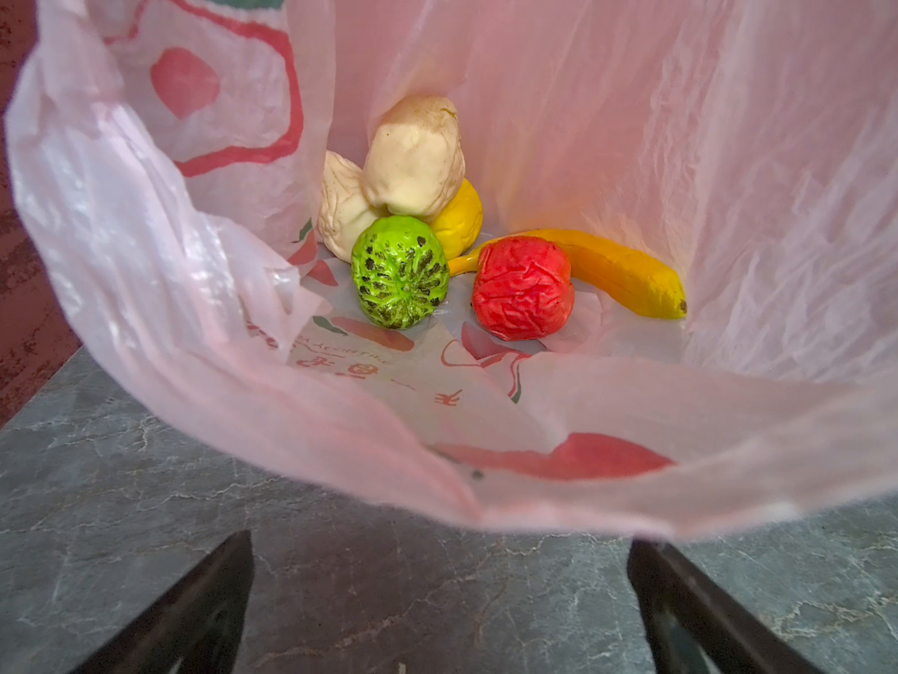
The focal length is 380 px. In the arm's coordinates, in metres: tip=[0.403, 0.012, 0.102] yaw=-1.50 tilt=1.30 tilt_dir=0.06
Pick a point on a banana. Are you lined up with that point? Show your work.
Banana: at (615, 268)
Going straight down, the gripper lands at: (424, 646)
Gap right in the picture: about 0.107 m
Gap up in the picture: about 0.156 m
Picture right, in the arm's axes = (cos(yaw), sin(yaw)) = (cos(-1.50), sin(-1.50)) = (0.071, -0.997)
Picture up, in the arm's axes = (-sin(yaw), cos(yaw)) = (0.997, 0.071)
Move = gap right * picture right + gap up * picture up = 0.107 * (0.071, -0.997) + 0.156 * (0.997, 0.071) = (0.163, -0.096) m
Goal = tip + move = (0.403, 0.012) + (0.163, -0.096) = (0.566, -0.084) m
Distance to move = sqrt(0.163^2 + (-0.096)^2) = 0.189 m
Lined up (within 0.02 m)? 0.189 >= 0.02, so no
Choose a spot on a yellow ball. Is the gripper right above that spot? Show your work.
Yellow ball: at (458, 223)
Going straight down, the gripper lands at: (424, 646)
Gap right in the picture: about 0.020 m
Gap up in the picture: about 0.252 m
Picture right, in the arm's axes = (cos(yaw), sin(yaw)) = (cos(-1.50), sin(-1.50)) = (0.071, -0.997)
Picture up, in the arm's axes = (-sin(yaw), cos(yaw)) = (0.997, 0.071)
Move = gap right * picture right + gap up * picture up = 0.020 * (0.071, -0.997) + 0.252 * (0.997, 0.071) = (0.253, -0.002) m
Goal = tip + move = (0.403, 0.012) + (0.253, -0.002) = (0.656, 0.010) m
Distance to move = sqrt(0.253^2 + (-0.002)^2) = 0.253 m
Lined up (within 0.02 m)? 0.253 >= 0.02, so no
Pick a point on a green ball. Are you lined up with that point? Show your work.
Green ball: at (398, 256)
Going straight down, the gripper lands at: (424, 646)
Gap right in the picture: about -0.024 m
Gap up in the picture: about 0.182 m
Picture right, in the arm's axes = (cos(yaw), sin(yaw)) = (cos(-1.50), sin(-1.50)) = (0.071, -0.997)
Picture up, in the arm's axes = (-sin(yaw), cos(yaw)) = (0.997, 0.071)
Move = gap right * picture right + gap up * picture up = -0.024 * (0.071, -0.997) + 0.182 * (0.997, 0.071) = (0.180, 0.037) m
Goal = tip + move = (0.403, 0.012) + (0.180, 0.037) = (0.583, 0.049) m
Distance to move = sqrt(0.180^2 + 0.037^2) = 0.184 m
Lined up (within 0.02 m)? 0.184 >= 0.02, so no
